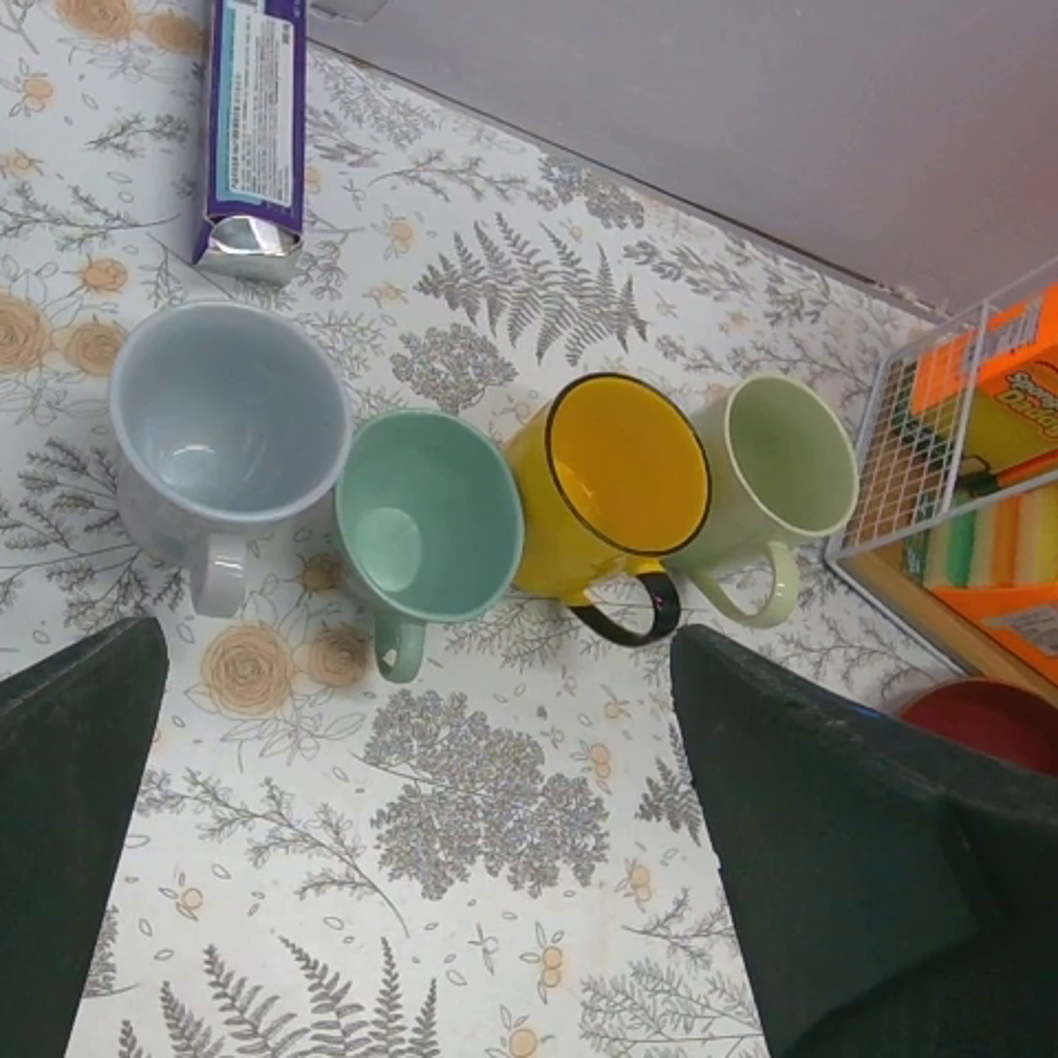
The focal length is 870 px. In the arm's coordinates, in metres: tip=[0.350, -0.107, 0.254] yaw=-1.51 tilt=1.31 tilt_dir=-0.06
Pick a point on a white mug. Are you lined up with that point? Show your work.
White mug: pixel (228, 406)
Going straight down, the gripper lands at: (169, 790)
Gap right in the picture ≈ -0.005 m (measured in the arm's xy plane; from this camera angle, the point appears right of the landing spot)
Gap up in the picture ≈ 0.144 m
Picture right, in the arm's axes = (cos(yaw), sin(yaw)) = (cos(-1.51), sin(-1.51)) = (0.061, -0.998)
Picture up, in the arm's axes = (-sin(yaw), cos(yaw)) = (0.998, 0.061)
Move = gap right · picture right + gap up · picture up = -0.005 · (0.061, -0.998) + 0.144 · (0.998, 0.061) = (0.143, 0.014) m
Target = tip + move = (0.350, -0.107) + (0.143, 0.014) = (0.493, -0.093) m
Length of the move = √(0.143² + 0.014²) = 0.144 m
Lined up (within 0.02 m)? 0.144 ≥ 0.02, so no
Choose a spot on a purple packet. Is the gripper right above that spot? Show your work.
Purple packet: pixel (252, 181)
Going straight down, the gripper lands at: (169, 790)
Gap right in the picture ≈ -0.006 m (measured in the arm's xy plane; from this camera angle, the point appears right of the landing spot)
Gap up in the picture ≈ 0.268 m
Picture right, in the arm's axes = (cos(yaw), sin(yaw)) = (cos(-1.51), sin(-1.51)) = (0.061, -0.998)
Picture up, in the arm's axes = (-sin(yaw), cos(yaw)) = (0.998, 0.061)
Move = gap right · picture right + gap up · picture up = -0.006 · (0.061, -0.998) + 0.268 · (0.998, 0.061) = (0.267, 0.022) m
Target = tip + move = (0.350, -0.107) + (0.267, 0.022) = (0.617, -0.085) m
Length of the move = √(0.267² + 0.022²) = 0.268 m
Lined up (within 0.02 m)? 0.268 ≥ 0.02, so no
